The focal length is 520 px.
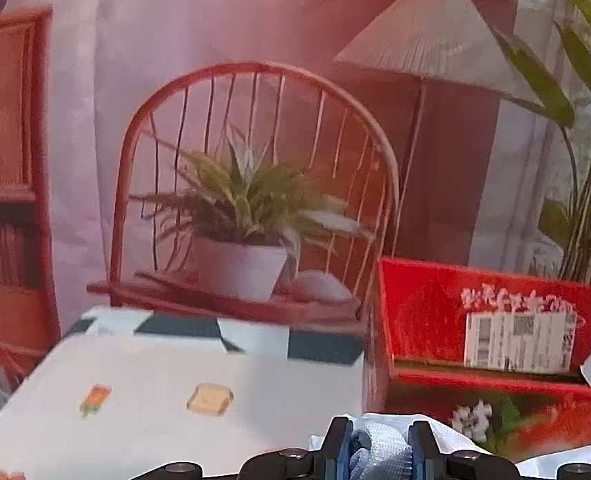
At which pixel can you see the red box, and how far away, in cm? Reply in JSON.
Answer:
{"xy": [559, 416], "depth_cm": 29.1}

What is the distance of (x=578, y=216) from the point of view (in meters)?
0.651

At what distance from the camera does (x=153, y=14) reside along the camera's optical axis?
0.633 meters

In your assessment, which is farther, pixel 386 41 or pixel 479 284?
pixel 386 41

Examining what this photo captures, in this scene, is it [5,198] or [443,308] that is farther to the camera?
[5,198]

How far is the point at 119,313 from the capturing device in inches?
24.76

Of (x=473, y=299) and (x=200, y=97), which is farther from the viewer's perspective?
(x=200, y=97)

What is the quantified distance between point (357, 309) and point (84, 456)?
0.455 metres

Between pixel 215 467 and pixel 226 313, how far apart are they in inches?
15.22

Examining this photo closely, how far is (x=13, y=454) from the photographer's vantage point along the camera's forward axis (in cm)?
36.2

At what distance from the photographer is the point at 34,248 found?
0.753 metres

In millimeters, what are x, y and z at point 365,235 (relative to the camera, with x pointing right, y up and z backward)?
(95, 6, -698)

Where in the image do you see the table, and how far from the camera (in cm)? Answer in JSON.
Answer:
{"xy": [146, 416], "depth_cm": 43.5}

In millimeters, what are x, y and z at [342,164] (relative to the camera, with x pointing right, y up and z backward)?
(60, 100, -672)

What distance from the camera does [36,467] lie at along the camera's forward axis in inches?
13.84

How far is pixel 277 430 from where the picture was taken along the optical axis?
1.407ft

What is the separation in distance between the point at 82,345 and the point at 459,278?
0.417 m

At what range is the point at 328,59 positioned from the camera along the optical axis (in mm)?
632

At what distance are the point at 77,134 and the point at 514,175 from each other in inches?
24.32
